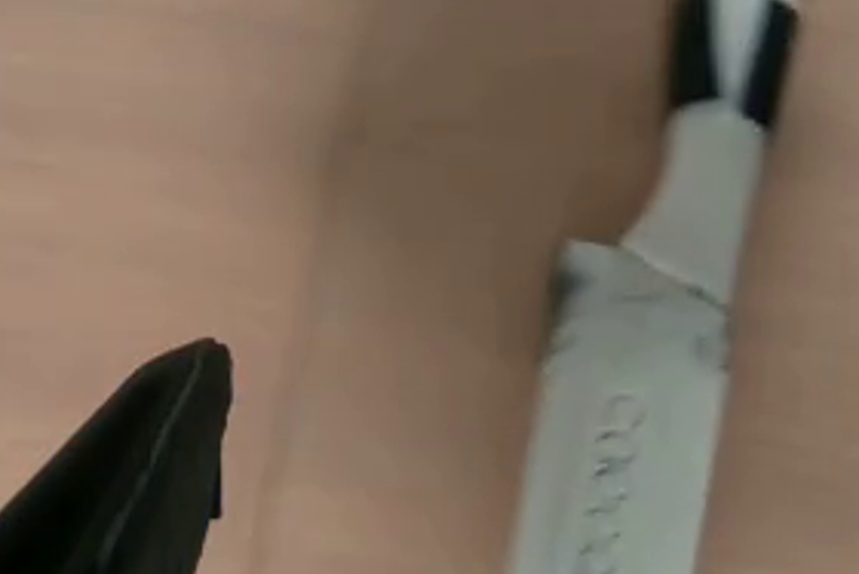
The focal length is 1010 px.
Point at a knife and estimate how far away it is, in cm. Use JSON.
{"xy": [639, 372], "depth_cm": 24.4}
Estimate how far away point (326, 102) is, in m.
0.272
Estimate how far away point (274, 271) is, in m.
0.262
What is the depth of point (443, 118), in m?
0.271
